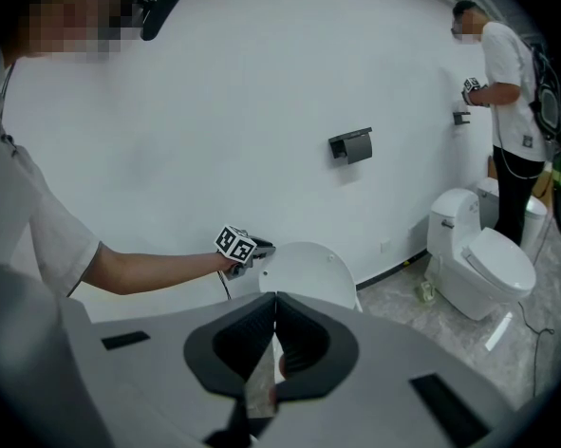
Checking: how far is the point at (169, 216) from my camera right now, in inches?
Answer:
27.6 inches
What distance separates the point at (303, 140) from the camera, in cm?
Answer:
59.7 centimeters
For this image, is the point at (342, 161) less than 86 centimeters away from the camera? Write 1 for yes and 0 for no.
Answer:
1
